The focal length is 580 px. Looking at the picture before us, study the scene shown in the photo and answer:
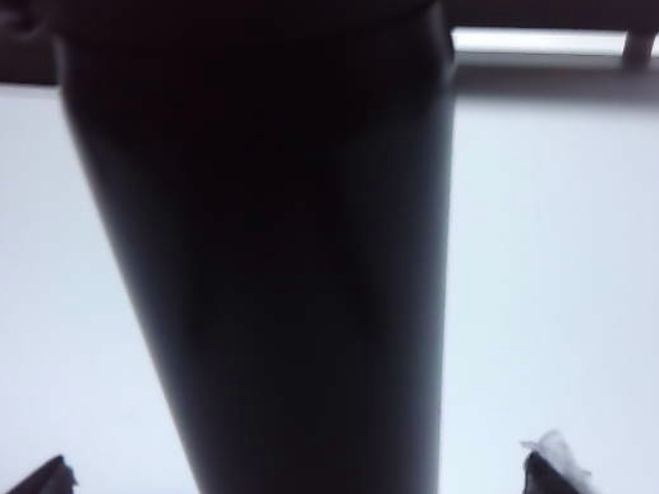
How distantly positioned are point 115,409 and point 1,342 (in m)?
0.082

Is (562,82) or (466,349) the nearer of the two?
(466,349)

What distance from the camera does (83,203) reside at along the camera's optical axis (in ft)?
1.275

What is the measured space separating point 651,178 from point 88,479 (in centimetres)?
34.1

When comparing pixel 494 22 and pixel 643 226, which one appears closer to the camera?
pixel 643 226

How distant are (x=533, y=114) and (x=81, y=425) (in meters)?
0.362

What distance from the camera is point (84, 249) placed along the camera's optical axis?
0.347m

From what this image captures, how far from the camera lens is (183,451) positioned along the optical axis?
230 mm

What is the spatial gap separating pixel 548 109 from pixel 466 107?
0.201 feet

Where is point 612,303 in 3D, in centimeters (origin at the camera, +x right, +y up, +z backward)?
(13.4, -2.7, -27.2)

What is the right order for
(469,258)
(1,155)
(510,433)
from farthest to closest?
1. (1,155)
2. (469,258)
3. (510,433)

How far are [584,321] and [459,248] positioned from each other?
0.076 meters

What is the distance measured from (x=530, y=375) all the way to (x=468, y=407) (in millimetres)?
32

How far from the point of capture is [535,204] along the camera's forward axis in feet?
1.118

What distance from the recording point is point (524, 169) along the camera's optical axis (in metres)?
0.373

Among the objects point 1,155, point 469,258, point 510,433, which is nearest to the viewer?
point 510,433

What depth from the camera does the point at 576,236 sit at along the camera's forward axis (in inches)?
12.32

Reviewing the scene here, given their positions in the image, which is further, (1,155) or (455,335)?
(1,155)

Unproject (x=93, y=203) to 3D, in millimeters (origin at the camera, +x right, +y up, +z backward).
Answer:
(-153, 28, -385)

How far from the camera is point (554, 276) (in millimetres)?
291

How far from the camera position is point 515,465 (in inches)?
8.37

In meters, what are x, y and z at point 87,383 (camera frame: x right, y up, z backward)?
(-0.107, -0.060, -0.264)

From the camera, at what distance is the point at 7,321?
30.3 centimetres
